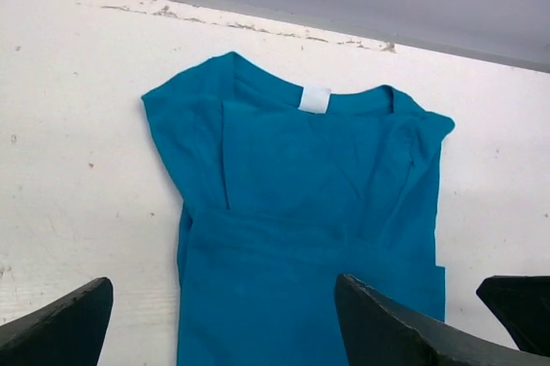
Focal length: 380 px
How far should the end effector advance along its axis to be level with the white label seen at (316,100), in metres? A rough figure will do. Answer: about 0.23 metres
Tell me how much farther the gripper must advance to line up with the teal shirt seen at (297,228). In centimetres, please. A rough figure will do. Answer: about 11 centimetres
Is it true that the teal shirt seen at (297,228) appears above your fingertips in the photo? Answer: yes
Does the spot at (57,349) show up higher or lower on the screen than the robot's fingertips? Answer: lower
